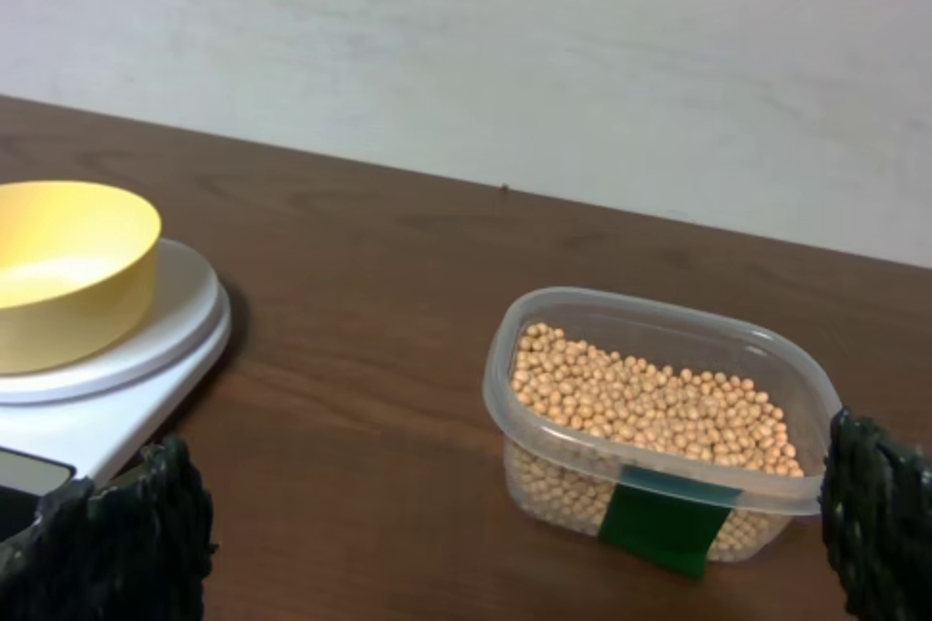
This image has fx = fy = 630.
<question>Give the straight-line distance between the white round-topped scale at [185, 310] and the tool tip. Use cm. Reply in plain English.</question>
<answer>Roughly 29 cm.</answer>
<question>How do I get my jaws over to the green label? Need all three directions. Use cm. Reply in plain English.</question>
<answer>Looks like 7 cm to the right, 14 cm down and 12 cm forward.</answer>
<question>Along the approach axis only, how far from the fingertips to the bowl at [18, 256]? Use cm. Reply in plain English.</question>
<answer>Roughly 23 cm.</answer>
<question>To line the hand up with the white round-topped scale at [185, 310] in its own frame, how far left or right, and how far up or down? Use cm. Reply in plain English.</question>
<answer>Aligning the claw with the white round-topped scale at [185, 310] in gripper coordinates takes 17 cm to the left and 9 cm down.</answer>
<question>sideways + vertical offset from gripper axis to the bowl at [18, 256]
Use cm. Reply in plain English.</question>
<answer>To line the gripper up with the bowl at [18, 256] in its own frame, it should move 25 cm to the left and 6 cm down.</answer>
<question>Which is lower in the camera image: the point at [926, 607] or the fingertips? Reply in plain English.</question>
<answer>In the camera image, the point at [926, 607] appears lower than the fingertips.</answer>
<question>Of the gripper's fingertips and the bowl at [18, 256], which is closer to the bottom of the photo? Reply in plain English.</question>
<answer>The gripper's fingertips are closer to the bottom edge than the bowl at [18, 256].</answer>
